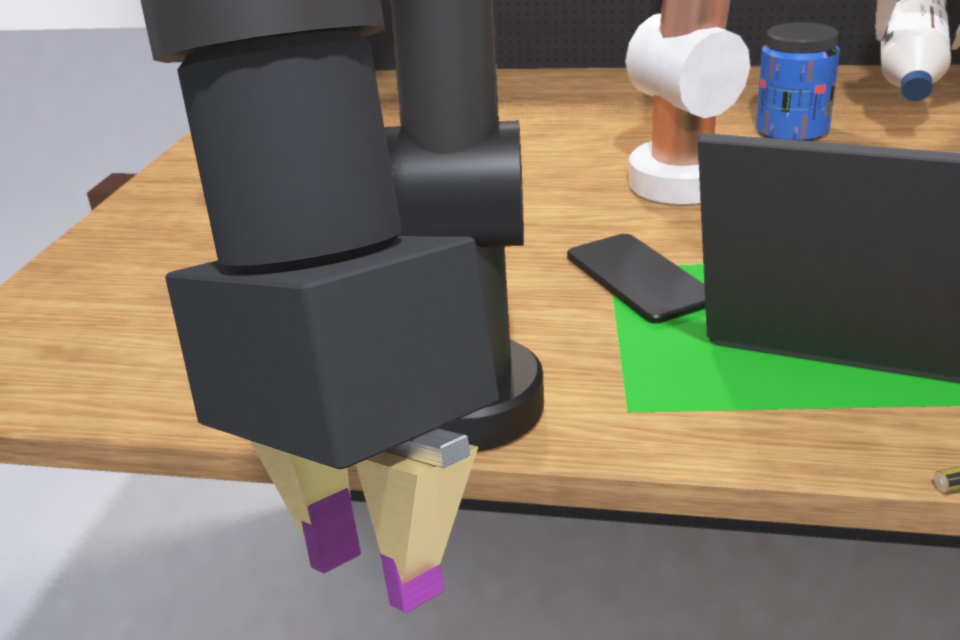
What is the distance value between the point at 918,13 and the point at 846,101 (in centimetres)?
17.9

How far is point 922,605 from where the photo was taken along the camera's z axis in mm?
1609

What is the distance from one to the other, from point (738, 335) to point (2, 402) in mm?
567

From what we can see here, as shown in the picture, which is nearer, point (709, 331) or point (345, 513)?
point (345, 513)

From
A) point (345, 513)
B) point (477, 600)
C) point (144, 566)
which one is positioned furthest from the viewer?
point (144, 566)

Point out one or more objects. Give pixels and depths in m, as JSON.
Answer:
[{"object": "bottle", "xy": [916, 47], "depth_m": 1.009}, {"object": "phone", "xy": [640, 277], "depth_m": 0.833}]

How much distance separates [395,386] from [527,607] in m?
1.502

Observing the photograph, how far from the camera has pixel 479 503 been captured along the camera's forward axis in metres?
1.866

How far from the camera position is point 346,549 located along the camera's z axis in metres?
0.302

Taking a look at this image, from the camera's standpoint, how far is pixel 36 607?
5.692 feet

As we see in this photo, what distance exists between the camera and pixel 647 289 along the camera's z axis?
815 millimetres

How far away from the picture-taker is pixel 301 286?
0.223 metres

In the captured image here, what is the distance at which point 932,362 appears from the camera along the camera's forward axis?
0.680 meters

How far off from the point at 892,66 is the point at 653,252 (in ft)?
1.263

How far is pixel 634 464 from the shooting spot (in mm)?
635

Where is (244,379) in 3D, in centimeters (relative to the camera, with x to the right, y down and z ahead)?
(-6.2, 1.6, 25.6)

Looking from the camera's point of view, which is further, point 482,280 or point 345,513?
point 482,280

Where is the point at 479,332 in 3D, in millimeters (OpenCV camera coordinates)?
(0, 3, 258)
